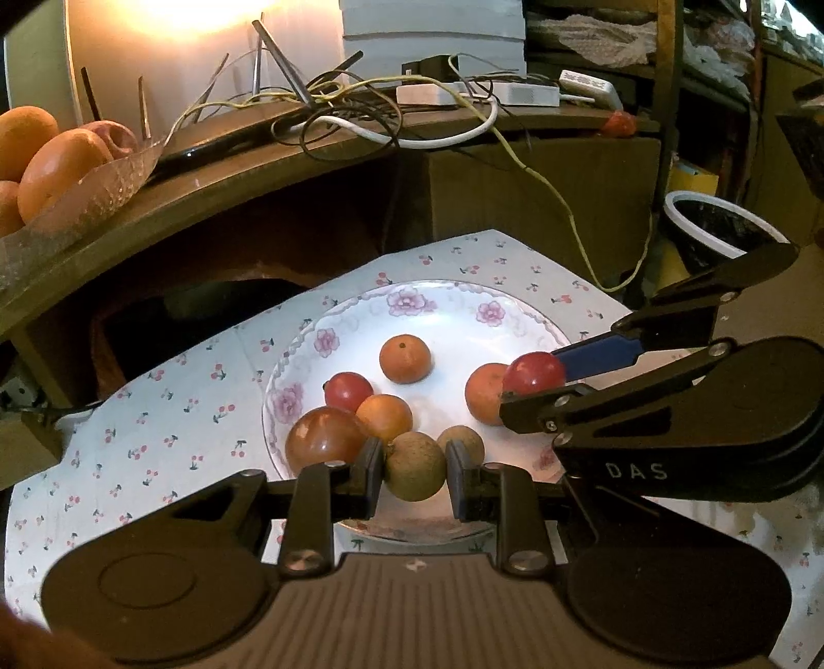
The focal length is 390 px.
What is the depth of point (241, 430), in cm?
23.1
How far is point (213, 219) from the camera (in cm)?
34.5
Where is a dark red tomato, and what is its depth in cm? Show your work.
Location: (536, 372)
Opposite edges: (502, 379), (563, 366)
Span in pixels = √((563 - 502)² + (379 - 366)²) = 62 px
True span ≈ 3.0 cm
Distance = focal length × true span / span in pixels = 390 × 3.0 / 62 = 18.9 cm
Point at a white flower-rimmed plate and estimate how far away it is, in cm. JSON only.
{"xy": [470, 326], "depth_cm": 26.0}
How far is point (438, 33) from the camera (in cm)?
49.8
